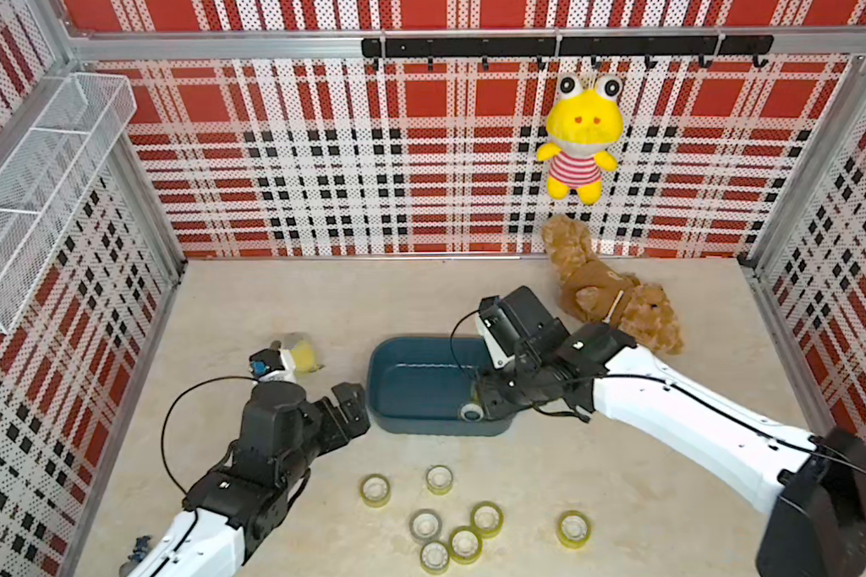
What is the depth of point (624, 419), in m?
0.582
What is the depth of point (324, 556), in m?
0.877
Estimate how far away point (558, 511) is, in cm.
92.7
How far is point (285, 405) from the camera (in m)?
0.627
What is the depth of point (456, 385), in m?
1.033
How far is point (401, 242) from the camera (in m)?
1.283
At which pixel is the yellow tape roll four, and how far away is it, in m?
(486, 517), 0.904 m
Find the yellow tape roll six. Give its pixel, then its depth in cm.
(466, 546), 87.7 cm
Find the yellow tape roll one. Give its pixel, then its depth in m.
(375, 490), 0.924 m
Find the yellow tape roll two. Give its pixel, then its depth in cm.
(439, 479), 93.9 cm
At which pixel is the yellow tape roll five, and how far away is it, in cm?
(435, 557), 86.9 cm
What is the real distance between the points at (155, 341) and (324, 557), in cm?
57.5
